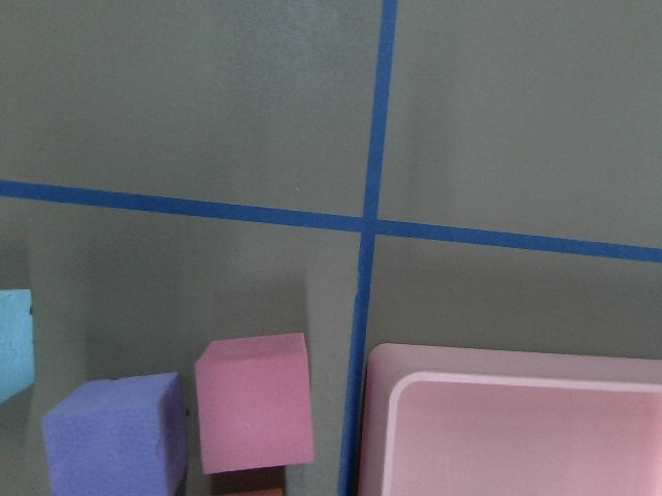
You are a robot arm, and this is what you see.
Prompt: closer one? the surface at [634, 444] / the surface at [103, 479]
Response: the surface at [103, 479]

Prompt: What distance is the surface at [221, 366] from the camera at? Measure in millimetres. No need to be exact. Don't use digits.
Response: two hundred fifty-eight millimetres

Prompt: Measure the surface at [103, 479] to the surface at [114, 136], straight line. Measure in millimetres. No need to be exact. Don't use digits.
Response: two hundred five millimetres

